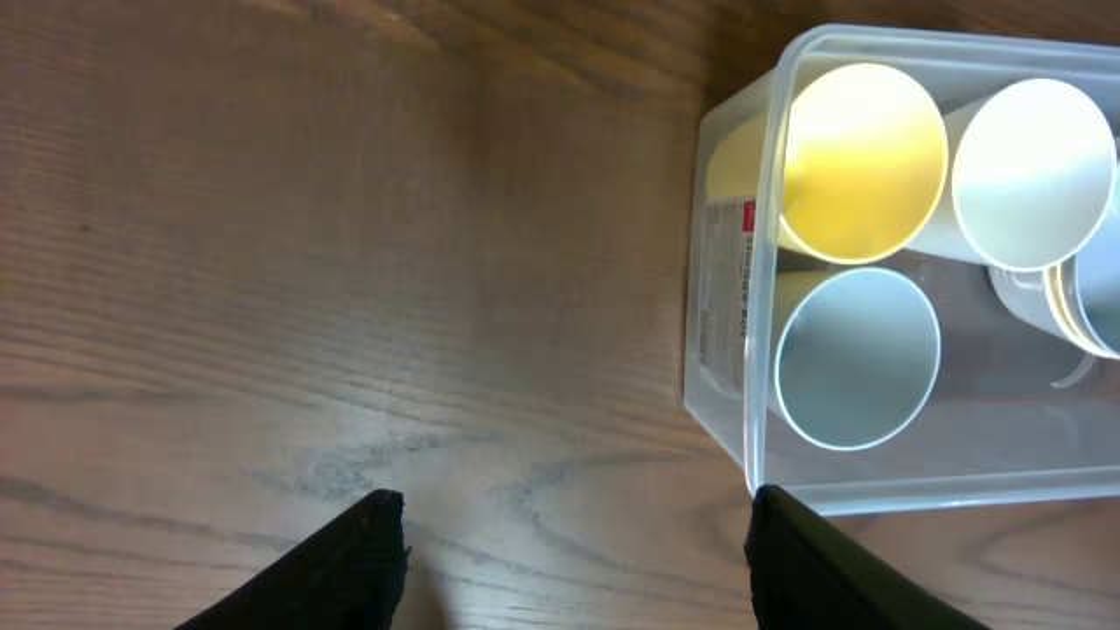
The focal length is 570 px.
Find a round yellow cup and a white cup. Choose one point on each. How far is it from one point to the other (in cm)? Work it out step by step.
Round yellow cup: at (865, 146), depth: about 25.3 cm
White cup: at (853, 333), depth: about 27.3 cm
Offset in the image plane: about 8.5 cm
Depth offset = 27.3 - 25.3 = 2.0 cm
Straight-line distance = sqrt(offset in the image plane^2 + depth offset^2) = sqrt(8.5^2 + 2.0^2) = 8.7 cm
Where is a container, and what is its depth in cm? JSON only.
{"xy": [1008, 440], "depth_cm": 36.6}
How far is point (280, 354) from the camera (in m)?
0.27
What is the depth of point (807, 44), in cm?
20.5
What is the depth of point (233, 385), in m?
0.27
